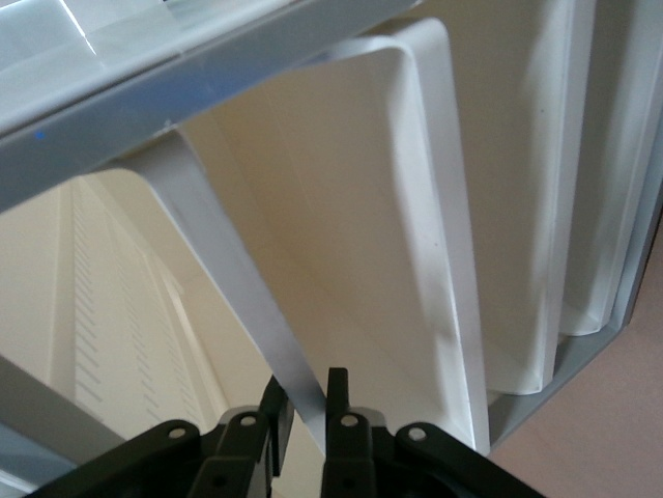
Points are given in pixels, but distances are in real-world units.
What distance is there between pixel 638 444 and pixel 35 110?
18.95 inches

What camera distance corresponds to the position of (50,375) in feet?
0.440

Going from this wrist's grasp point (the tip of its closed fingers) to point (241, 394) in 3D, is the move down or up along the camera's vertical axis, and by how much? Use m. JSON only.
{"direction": "down", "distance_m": 0.051}

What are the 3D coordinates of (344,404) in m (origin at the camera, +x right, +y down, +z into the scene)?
(0.003, 0.049, 0.131)

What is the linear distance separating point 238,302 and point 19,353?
7.9 centimetres

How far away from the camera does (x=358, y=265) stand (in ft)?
0.859

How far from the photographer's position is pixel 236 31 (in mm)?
75

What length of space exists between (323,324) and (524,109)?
253 mm

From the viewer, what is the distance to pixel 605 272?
262 mm

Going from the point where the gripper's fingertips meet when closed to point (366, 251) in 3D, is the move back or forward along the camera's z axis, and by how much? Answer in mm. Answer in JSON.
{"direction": "forward", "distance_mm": 68}

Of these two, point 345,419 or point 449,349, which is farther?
point 449,349

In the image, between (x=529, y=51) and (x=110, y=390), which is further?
(x=110, y=390)

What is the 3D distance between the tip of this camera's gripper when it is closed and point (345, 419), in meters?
0.049

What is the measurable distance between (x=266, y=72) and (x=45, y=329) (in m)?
0.135

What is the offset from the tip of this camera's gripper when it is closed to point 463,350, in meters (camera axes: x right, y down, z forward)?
(0.066, -0.020, 0.009)

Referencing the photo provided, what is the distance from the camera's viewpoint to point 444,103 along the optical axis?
10.4 centimetres

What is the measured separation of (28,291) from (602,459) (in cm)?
53.0

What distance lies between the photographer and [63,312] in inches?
6.76

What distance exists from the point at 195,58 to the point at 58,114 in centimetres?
2.5

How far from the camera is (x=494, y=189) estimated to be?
200mm

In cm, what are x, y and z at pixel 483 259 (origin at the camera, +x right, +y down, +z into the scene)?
(9.0, 0.4, 24.3)

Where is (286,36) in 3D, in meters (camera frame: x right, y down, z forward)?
(-0.010, -0.043, 0.079)

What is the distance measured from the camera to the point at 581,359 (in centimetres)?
28.7

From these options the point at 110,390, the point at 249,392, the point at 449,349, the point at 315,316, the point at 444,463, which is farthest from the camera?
the point at 315,316

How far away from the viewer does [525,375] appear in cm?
27.3

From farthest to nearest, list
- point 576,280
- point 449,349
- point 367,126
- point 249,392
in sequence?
point 249,392
point 576,280
point 449,349
point 367,126

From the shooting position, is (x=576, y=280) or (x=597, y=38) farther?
(x=576, y=280)
